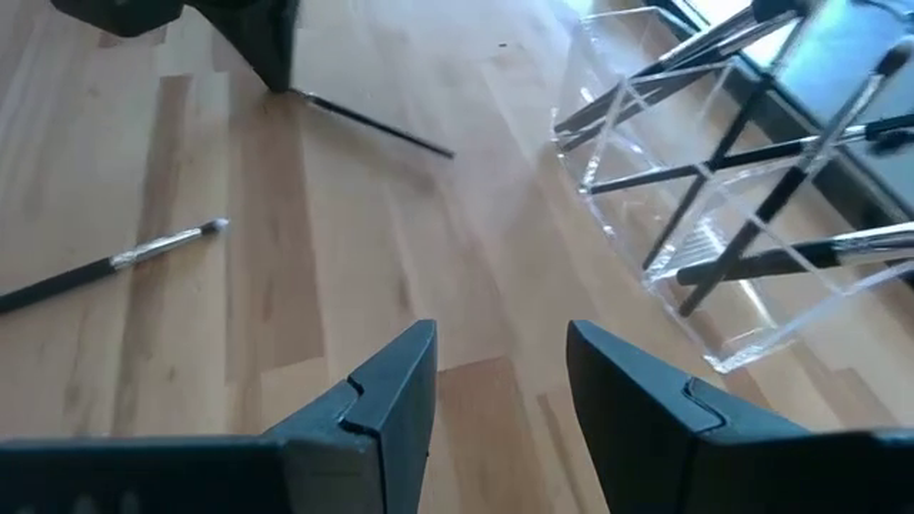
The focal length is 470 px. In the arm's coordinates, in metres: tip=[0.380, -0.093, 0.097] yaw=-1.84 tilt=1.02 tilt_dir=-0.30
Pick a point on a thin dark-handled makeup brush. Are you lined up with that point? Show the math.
Thin dark-handled makeup brush: at (106, 266)
Where the gripper would land if lowered vertically: (481, 461)
Offset right in the image ≈ -0.182 m
Offset up in the image ≈ 0.082 m
Image right, in the arm's axes = (cos(yaw), sin(yaw)) = (cos(-1.84), sin(-1.84)) = (-0.266, -0.964)
Image up, in the arm's axes = (-sin(yaw), cos(yaw)) = (0.964, -0.266)
Move = offset right · image right + offset up · image up = -0.182 · (-0.266, -0.964) + 0.082 · (0.964, -0.266) = (0.127, 0.154) m
Goal = tip + move = (0.380, -0.093) + (0.127, 0.154) = (0.507, 0.061) m
Distance to move = √(0.127² + 0.154²) = 0.200 m
Lined up (within 0.02 m)? 0.200 ≥ 0.02, so no
